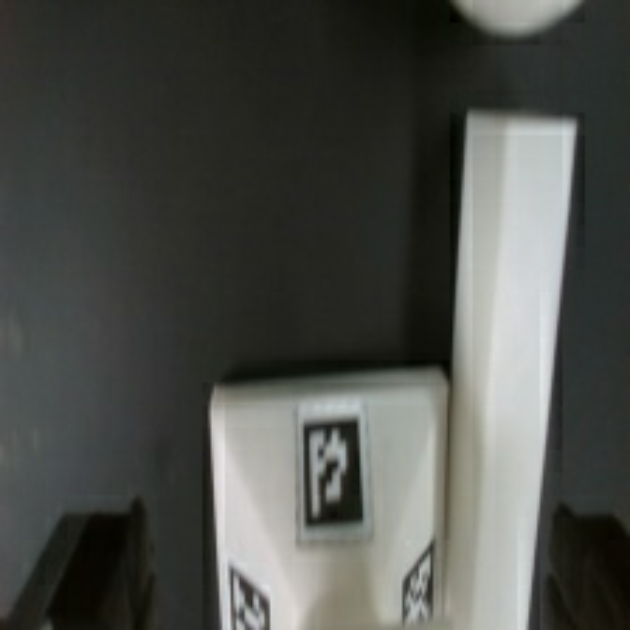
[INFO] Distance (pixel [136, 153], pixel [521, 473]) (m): 0.14
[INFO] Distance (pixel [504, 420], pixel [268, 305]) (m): 0.08
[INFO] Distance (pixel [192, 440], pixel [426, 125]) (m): 0.11
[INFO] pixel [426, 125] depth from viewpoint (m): 0.15
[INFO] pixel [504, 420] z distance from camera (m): 0.14
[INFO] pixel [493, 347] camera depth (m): 0.13
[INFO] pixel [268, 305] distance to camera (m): 0.16
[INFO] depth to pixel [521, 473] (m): 0.14
